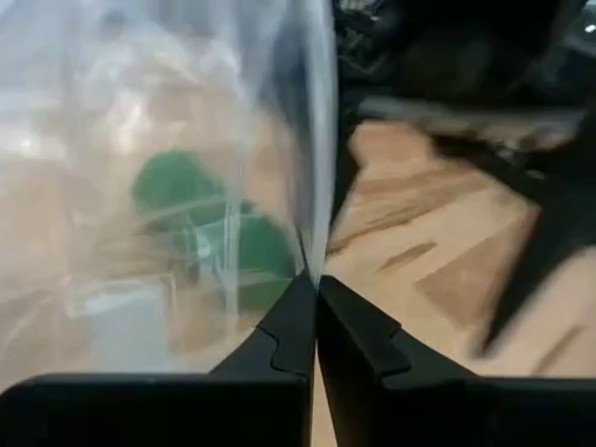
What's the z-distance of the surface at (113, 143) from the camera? 272 millimeters
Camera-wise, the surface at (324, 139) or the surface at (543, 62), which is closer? the surface at (543, 62)
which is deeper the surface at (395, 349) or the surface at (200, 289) the surface at (200, 289)
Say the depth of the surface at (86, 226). 226 millimeters
